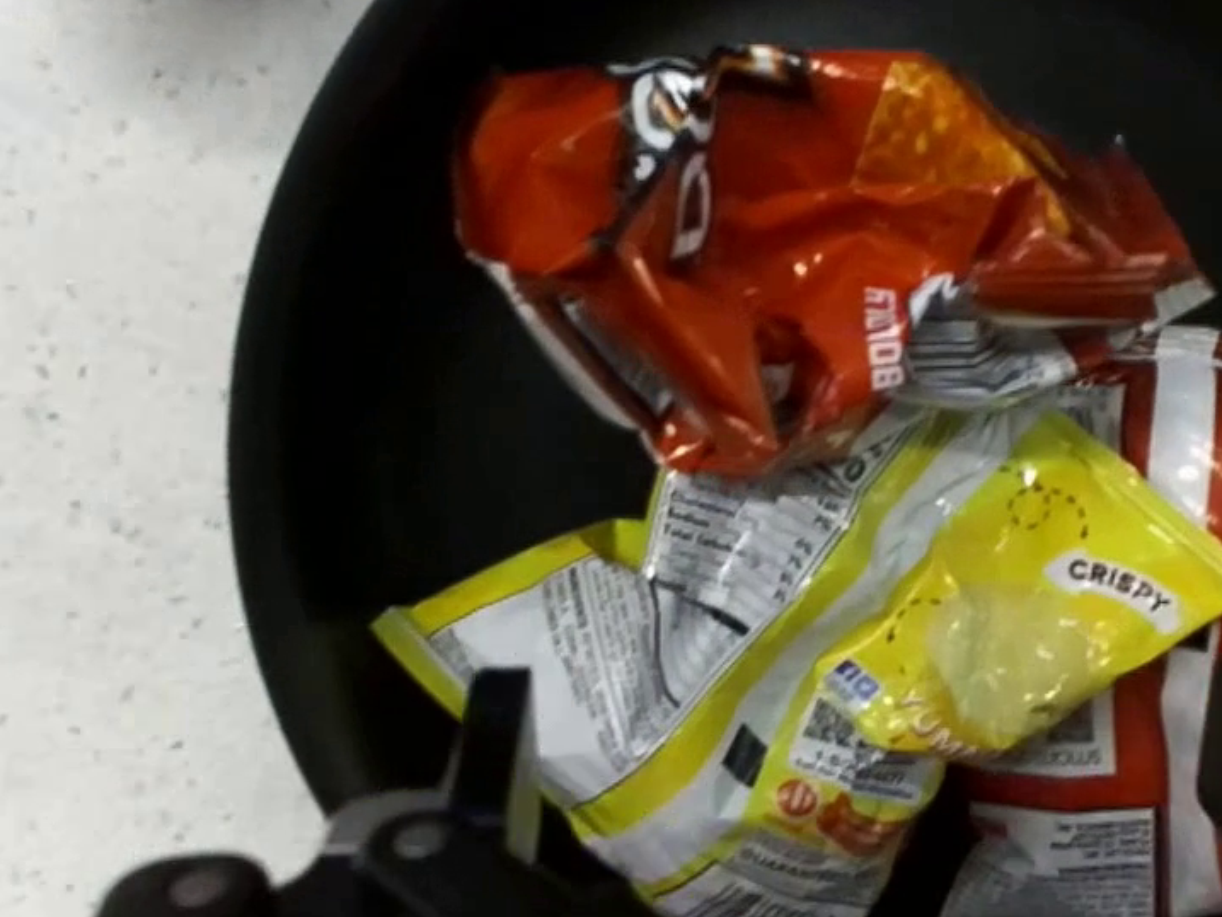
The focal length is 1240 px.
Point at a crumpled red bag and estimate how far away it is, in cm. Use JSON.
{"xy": [796, 227], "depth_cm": 21.0}
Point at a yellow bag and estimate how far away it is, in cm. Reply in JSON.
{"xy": [900, 653], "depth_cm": 24.8}
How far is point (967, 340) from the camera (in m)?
0.219
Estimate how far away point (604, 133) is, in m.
0.202
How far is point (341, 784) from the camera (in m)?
0.237
